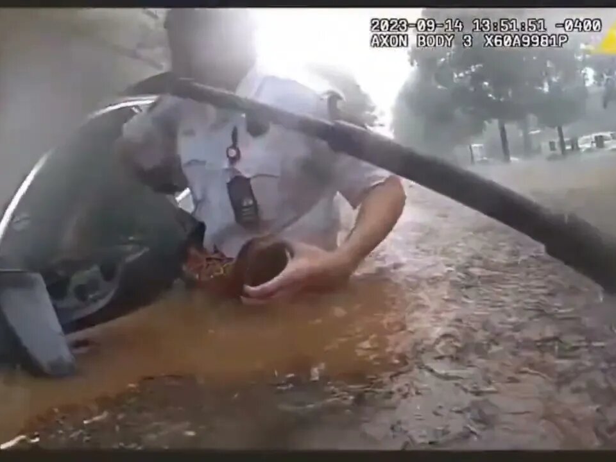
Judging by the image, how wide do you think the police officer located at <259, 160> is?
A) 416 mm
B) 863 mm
A
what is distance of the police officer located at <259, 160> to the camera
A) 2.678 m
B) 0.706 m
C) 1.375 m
A
